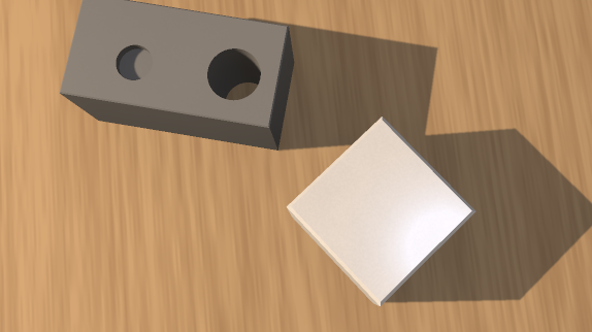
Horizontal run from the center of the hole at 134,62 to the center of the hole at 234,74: 3.5 cm
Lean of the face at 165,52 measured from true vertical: 90°
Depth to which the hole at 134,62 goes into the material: 0.5 cm
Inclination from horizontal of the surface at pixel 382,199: 0°
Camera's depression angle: 81°
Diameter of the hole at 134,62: 1.3 cm
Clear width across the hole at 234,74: 1.8 cm
